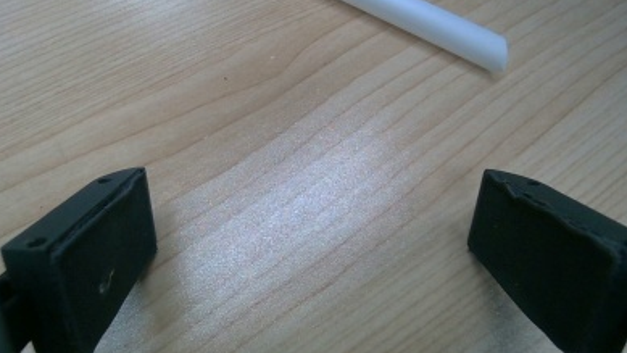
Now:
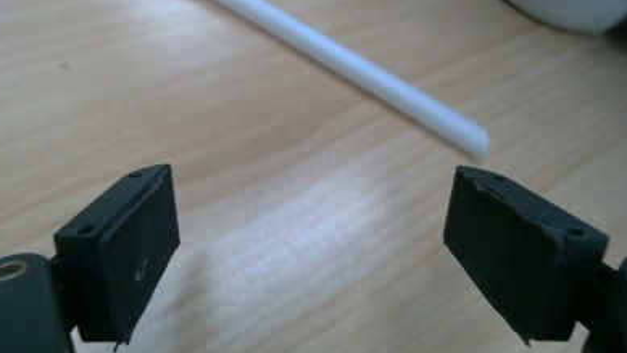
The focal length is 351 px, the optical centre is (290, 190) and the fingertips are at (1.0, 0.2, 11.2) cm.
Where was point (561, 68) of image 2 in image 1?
out of view
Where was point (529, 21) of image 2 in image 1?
out of view
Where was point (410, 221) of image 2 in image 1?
[416, 154]
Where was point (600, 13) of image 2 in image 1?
out of view
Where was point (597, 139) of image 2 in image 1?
out of view
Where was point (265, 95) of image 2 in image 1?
[232, 23]
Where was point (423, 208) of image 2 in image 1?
[432, 137]
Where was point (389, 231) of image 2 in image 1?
[392, 166]
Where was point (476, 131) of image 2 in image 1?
[491, 40]
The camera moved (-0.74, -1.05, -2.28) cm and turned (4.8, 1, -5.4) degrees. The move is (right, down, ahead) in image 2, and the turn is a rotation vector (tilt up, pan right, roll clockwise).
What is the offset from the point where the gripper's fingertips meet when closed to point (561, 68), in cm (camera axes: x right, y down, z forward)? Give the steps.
Same point in image 1: out of view, so can't triangulate
Estimated depth ≈ 18.4 cm
Right of the camera ≈ 14.4 cm
Down from the camera ≈ -6.5 cm
From the fingertips = (right, down, depth) − fingertips = (14.4, -6.5, 18.4) − (1.0, 0.2, 11.2) = (13.4, -6.7, 7.2) cm
Between the fingers? no
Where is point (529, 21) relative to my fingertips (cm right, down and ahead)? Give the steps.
Same point in image 1: out of view, so can't triangulate
Estimated depth ≈ 20.1 cm
Right of the camera ≈ 13.9 cm
Down from the camera ≈ -9.8 cm
From the fingertips = (right, down, depth) − fingertips = (13.9, -9.8, 20.1) − (1.0, 0.2, 11.2) = (12.9, -10.0, 8.9) cm
Between the fingers? no
